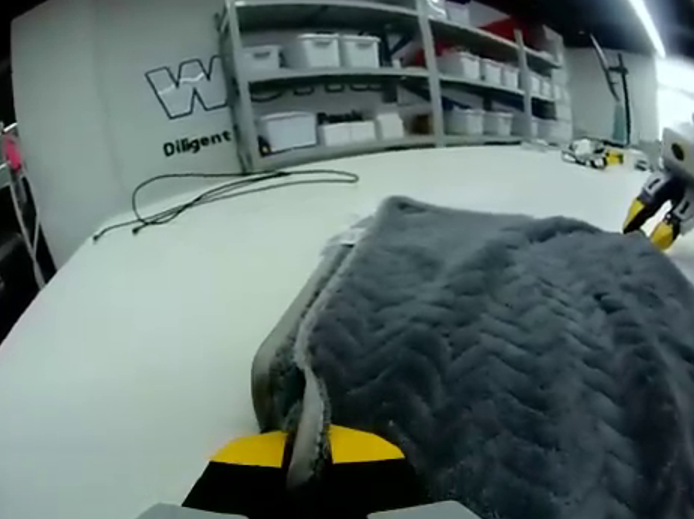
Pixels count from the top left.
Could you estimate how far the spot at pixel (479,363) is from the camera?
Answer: Somewhere near 12.7 cm.
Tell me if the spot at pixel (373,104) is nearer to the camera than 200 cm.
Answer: No.
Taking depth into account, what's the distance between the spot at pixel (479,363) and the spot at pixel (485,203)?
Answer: Just about 34.7 cm.
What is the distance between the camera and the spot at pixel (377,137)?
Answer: The camera is 251.1 cm from the spot at pixel (377,137).
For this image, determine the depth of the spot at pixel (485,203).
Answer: About 41.9 cm.
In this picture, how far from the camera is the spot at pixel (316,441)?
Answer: 8.7 cm or so.
